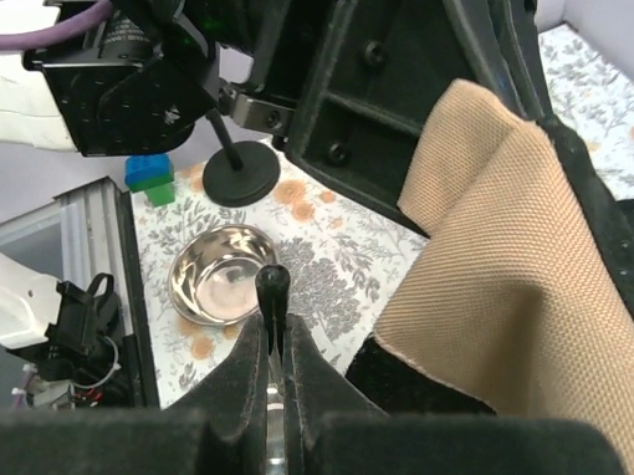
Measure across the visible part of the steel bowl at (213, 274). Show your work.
Physical size: about 13.2 cm
Edges: (198, 324), (240, 226)
Size in the image = sqrt((240 - 198)^2 + (324 - 226)^2) = 107 px
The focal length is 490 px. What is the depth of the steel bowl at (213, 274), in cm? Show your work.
Depth = focal length * physical size / size in the image = 490 * 13.2 / 107 = 60.4 cm
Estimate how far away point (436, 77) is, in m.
0.128
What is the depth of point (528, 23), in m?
0.137
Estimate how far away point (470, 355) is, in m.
0.120
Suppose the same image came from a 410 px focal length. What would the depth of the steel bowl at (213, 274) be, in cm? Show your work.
Depth = focal length * physical size / size in the image = 410 * 13.2 / 107 = 50.6 cm
